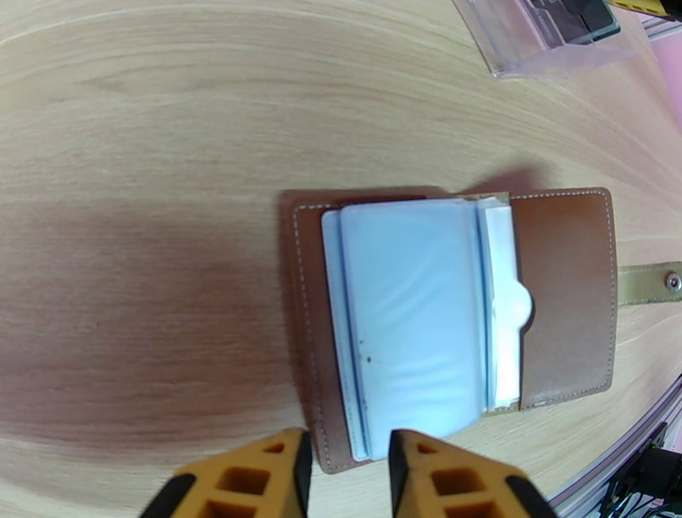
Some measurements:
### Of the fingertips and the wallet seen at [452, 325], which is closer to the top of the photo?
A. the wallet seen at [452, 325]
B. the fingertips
A.

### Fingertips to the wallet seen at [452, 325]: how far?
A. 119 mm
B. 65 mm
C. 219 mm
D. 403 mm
B.

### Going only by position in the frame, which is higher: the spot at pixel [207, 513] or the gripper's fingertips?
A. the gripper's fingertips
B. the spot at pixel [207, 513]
A.

